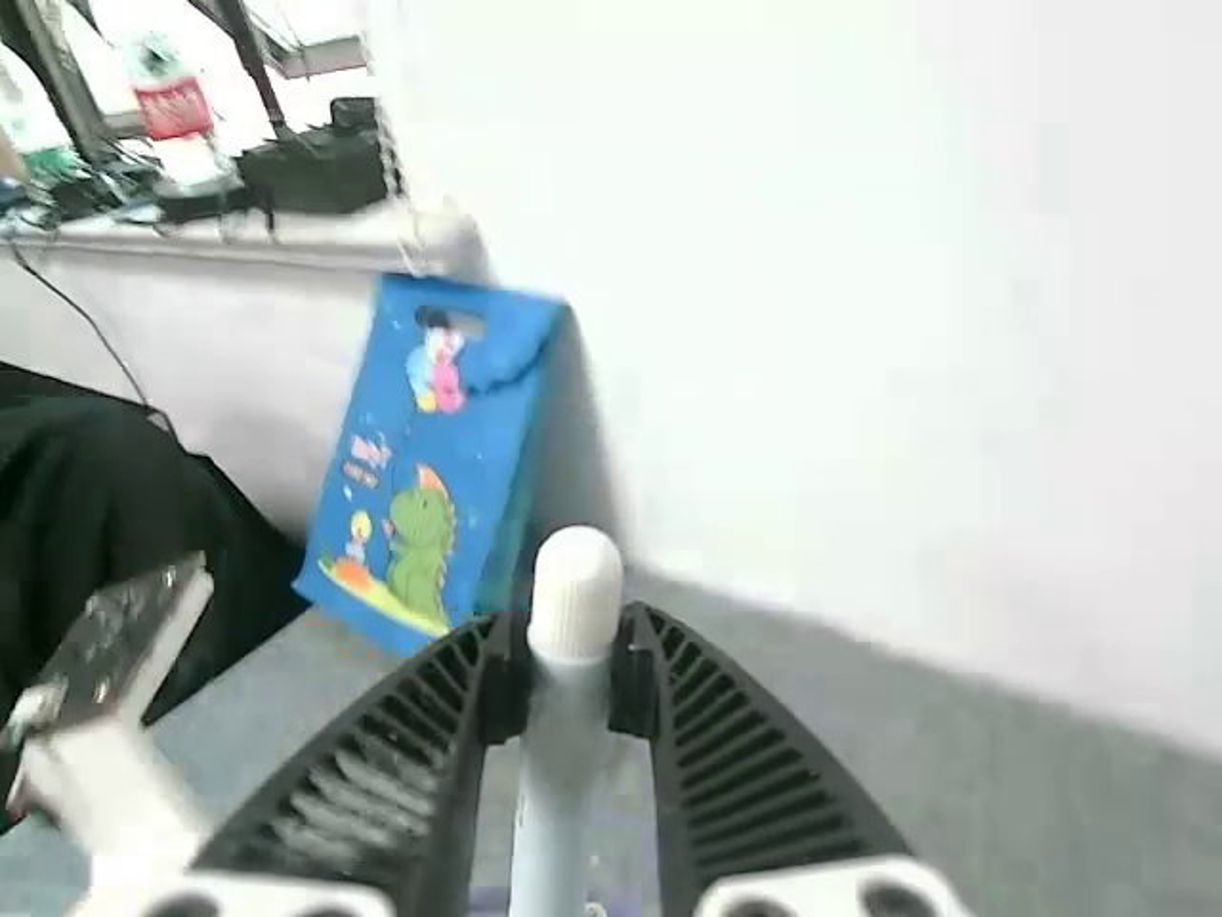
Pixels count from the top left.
How long is the blue cartoon gift bag at pixel x=417, y=530 from one end to the other in centimeters? Number only.
=> 26.9
Could you estimate how far the blue cartoon gift bag at pixel x=417, y=530 is from the camera in centimeters? Number only.
=> 63.0
